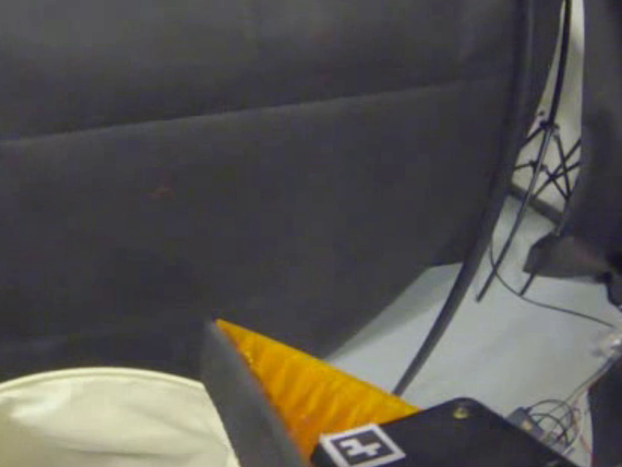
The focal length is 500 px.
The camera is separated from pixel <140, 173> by 50 centimetres.
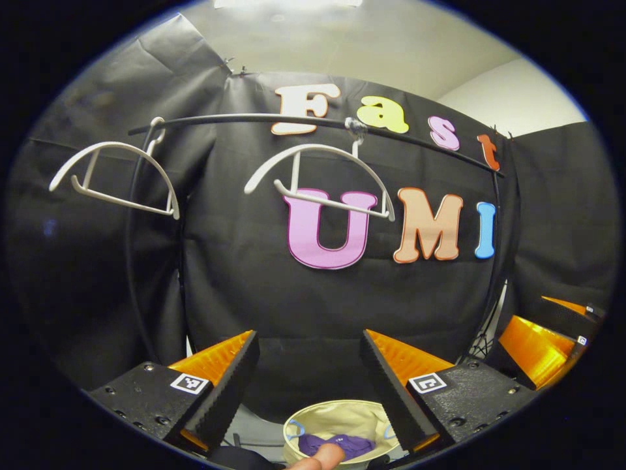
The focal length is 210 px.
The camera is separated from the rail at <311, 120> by 30 centimetres.
